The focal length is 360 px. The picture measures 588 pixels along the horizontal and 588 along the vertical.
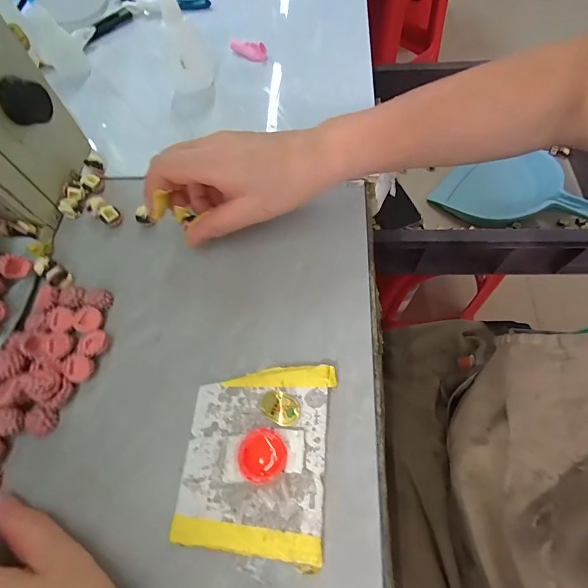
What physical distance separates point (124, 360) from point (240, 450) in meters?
0.108

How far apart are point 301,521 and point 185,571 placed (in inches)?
2.81

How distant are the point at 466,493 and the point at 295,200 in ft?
0.829

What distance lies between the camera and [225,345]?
0.862 feet

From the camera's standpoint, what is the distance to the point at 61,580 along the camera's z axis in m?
0.184

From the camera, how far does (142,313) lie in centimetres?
27.4

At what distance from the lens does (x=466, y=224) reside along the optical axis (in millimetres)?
654

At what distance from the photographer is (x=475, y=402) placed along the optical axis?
316 mm

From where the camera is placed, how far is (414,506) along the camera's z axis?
305 millimetres

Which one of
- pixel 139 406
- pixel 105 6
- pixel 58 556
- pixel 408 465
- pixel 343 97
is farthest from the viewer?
pixel 105 6

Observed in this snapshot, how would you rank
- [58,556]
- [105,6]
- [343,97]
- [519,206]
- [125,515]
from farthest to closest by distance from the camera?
1. [519,206]
2. [105,6]
3. [343,97]
4. [125,515]
5. [58,556]

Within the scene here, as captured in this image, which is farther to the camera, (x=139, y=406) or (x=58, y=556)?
(x=139, y=406)

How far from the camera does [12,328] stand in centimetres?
26.6

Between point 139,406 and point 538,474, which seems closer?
point 538,474

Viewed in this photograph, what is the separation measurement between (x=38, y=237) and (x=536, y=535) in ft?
1.313

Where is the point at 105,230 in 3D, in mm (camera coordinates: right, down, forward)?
(-164, -55, 310)

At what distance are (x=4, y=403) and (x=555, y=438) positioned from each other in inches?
13.22

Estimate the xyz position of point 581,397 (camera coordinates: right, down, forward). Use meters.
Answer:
(0.154, 0.055, 0.190)

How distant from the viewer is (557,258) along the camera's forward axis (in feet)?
1.838

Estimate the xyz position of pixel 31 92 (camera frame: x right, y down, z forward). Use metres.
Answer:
(-0.191, -0.147, 0.260)

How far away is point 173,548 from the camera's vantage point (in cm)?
20.9

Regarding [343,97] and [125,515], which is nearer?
[125,515]

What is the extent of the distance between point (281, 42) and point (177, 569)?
1.589 feet
